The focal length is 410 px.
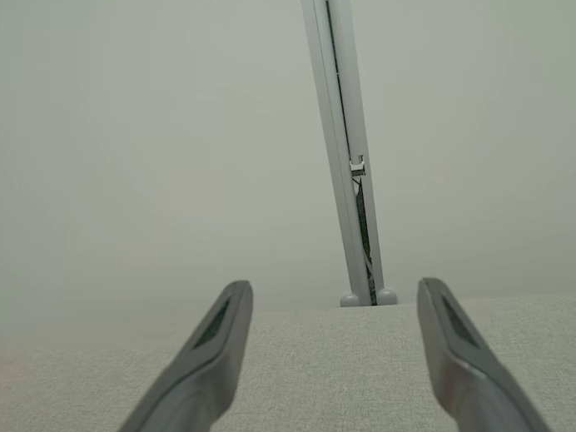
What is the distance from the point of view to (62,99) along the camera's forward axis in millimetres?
794

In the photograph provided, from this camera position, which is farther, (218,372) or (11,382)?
(11,382)

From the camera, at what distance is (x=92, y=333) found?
1.869 feet

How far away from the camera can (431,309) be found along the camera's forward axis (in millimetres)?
90

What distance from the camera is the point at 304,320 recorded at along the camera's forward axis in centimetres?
47.7

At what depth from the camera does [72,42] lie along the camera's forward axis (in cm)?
75.5

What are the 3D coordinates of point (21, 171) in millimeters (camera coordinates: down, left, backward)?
(-86, 523, -863)

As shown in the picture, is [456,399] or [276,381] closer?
[456,399]

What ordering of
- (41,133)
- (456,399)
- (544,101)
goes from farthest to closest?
(41,133) → (544,101) → (456,399)

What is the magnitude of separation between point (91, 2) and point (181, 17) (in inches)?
6.10

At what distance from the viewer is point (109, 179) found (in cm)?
82.4

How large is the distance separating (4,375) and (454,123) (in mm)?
701

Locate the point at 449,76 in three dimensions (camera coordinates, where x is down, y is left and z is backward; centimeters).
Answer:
(-21.5, -24.7, -62.9)

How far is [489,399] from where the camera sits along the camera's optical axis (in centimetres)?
6.7

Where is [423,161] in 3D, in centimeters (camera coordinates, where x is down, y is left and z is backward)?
(-9.1, -22.6, -67.9)

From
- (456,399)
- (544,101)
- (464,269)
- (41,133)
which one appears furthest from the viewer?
(41,133)

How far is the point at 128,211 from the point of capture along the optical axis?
83.5 centimetres

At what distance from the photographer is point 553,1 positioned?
56.1 cm

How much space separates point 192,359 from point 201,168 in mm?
716

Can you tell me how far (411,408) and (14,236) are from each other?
3.044 ft

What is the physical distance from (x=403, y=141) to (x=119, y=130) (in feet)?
1.655

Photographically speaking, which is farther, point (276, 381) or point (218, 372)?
point (276, 381)

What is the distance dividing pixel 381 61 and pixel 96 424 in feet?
1.977
